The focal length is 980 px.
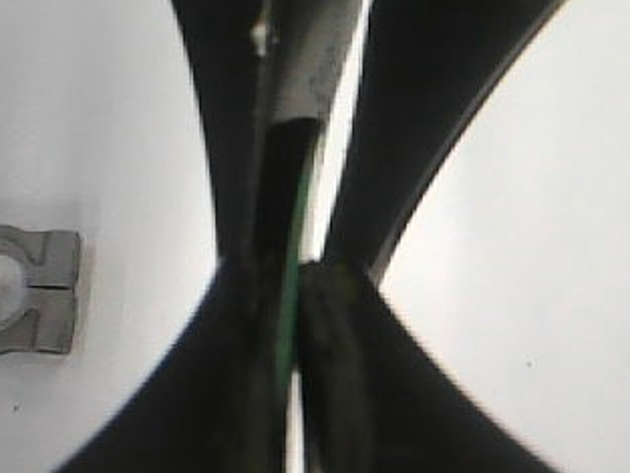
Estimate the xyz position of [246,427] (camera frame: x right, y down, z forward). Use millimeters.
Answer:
(-6, 16, 85)

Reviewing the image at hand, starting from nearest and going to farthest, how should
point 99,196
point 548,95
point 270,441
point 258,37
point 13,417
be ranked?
1. point 270,441
2. point 258,37
3. point 13,417
4. point 99,196
5. point 548,95

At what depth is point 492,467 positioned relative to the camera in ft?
0.255

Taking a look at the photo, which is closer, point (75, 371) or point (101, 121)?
point (75, 371)

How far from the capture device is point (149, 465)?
0.253 feet

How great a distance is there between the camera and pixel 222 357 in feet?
0.325

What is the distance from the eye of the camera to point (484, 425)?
0.281 feet

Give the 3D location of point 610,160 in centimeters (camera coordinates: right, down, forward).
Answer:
(10.5, -2.7, 35.5)

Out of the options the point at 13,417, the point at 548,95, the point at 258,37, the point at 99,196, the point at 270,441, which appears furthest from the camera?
the point at 548,95

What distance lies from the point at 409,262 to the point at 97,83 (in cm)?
12.7

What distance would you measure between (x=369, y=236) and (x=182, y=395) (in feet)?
0.201

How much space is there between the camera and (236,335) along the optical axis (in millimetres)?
105

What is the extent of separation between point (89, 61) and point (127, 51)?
0.046 feet

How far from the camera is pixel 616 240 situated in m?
0.346

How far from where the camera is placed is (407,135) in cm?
14.0

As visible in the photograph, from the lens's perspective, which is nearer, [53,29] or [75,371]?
[75,371]

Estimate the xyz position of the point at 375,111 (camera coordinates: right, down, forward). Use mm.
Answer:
(9, -18, 140)

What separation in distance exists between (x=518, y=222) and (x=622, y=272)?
3.8cm

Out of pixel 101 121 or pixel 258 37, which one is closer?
pixel 258 37

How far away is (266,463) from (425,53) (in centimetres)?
6.8

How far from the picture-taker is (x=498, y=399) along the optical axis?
1.077 ft

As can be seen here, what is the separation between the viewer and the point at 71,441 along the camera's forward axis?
1.031 ft
